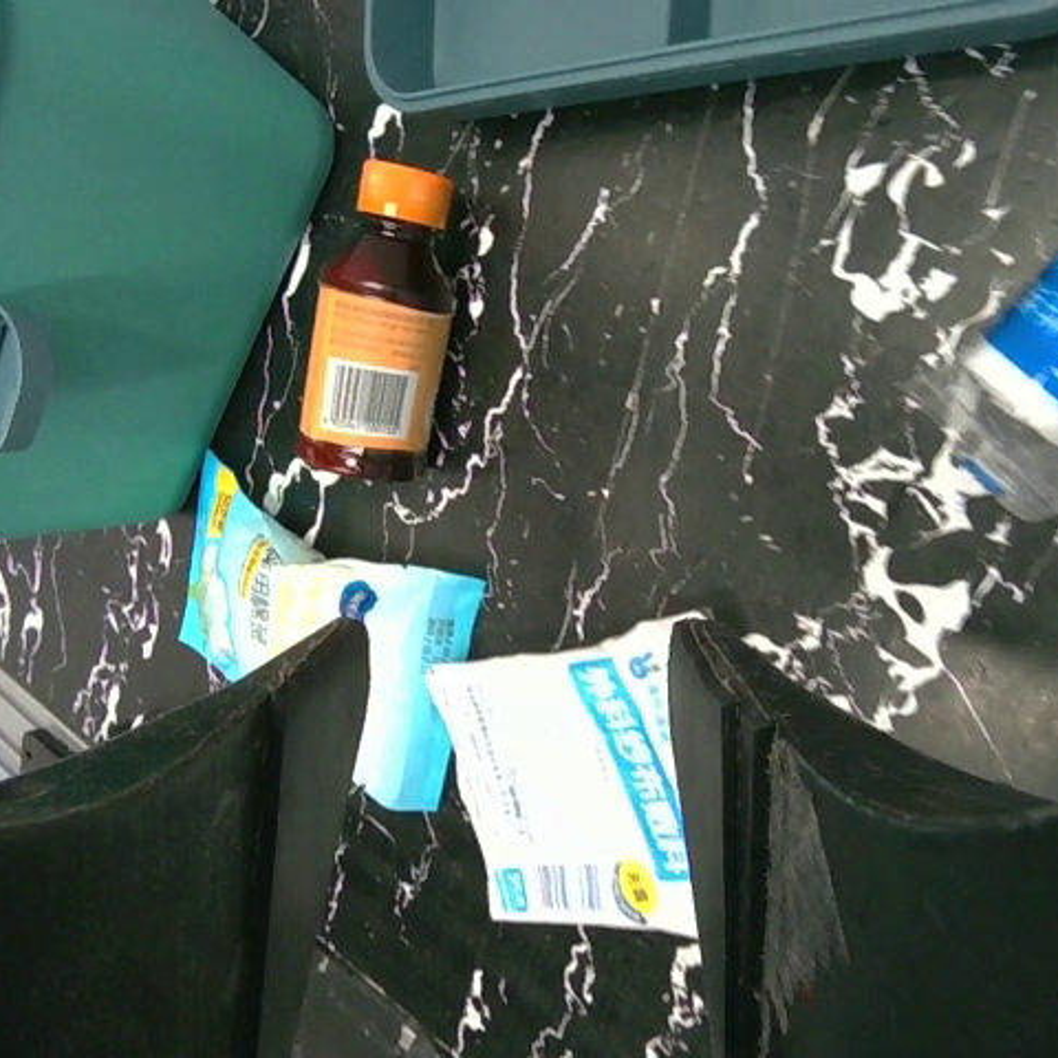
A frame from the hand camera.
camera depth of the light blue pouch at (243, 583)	13.4 inches
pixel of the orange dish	No orange dish in view
